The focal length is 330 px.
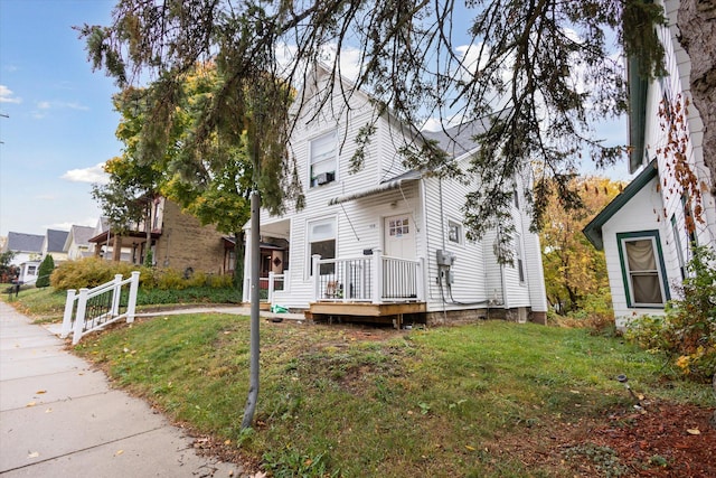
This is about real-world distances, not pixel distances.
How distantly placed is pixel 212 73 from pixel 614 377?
20.1 ft

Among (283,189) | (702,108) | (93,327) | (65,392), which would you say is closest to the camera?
(702,108)

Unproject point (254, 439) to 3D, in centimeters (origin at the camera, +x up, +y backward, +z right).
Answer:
(-174, -288, -90)

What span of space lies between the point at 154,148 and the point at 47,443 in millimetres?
2920

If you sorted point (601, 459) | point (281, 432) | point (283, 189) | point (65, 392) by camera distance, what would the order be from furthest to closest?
1. point (65, 392)
2. point (283, 189)
3. point (281, 432)
4. point (601, 459)

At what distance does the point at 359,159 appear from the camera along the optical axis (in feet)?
15.0

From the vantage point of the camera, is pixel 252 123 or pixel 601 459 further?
pixel 252 123

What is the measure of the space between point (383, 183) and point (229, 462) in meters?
7.11

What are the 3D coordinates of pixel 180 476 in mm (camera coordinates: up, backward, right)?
(-1799, -2518, -1345)

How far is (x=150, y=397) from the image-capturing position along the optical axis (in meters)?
4.13

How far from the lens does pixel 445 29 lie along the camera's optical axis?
3.68 meters

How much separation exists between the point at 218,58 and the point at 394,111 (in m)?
2.09

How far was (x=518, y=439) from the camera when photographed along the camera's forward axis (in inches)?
109

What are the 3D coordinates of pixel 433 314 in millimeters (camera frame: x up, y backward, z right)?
(-1884, -8344, 1898)

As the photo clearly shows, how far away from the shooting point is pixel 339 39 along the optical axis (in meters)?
3.63

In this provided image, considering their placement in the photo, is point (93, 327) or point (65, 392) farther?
point (93, 327)

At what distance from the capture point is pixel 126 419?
3570mm

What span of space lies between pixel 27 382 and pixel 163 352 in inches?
67.3

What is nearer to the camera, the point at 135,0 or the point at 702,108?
the point at 702,108

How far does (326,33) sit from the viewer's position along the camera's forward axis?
12.0ft

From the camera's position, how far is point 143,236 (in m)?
20.0

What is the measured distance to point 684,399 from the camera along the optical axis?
3.34 meters

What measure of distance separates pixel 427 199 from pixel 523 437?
6478mm
